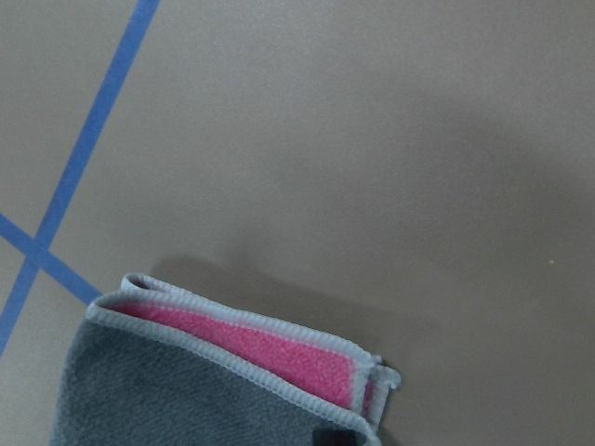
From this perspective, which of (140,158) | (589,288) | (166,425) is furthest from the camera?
(140,158)

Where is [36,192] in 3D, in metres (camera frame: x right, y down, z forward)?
(-0.127, -0.014, 0.209)

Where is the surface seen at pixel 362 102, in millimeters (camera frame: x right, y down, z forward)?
(24, -45, 162)

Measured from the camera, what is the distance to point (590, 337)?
14.5 cm

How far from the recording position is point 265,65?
17.2 cm

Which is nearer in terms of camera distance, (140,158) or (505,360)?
(505,360)

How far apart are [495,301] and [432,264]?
0.082ft

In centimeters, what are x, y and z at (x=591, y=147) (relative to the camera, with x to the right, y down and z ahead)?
(9.8, -2.5, 14.2)

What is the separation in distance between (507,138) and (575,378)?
0.086 meters

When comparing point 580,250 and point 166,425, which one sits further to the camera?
point 166,425

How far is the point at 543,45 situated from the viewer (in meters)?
0.144

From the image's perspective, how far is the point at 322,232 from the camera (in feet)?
0.555

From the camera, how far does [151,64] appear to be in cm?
18.7

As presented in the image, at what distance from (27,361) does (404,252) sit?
195 mm

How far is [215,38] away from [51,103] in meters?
0.089

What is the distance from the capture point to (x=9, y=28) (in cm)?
20.8

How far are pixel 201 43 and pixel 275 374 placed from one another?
13.8cm

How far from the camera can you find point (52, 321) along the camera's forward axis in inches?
8.28

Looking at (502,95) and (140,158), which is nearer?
(502,95)

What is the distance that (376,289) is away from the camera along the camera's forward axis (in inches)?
6.47

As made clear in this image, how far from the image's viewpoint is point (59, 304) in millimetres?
208

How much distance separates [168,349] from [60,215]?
0.091m

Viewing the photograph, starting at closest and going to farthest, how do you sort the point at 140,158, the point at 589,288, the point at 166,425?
the point at 589,288 < the point at 166,425 < the point at 140,158
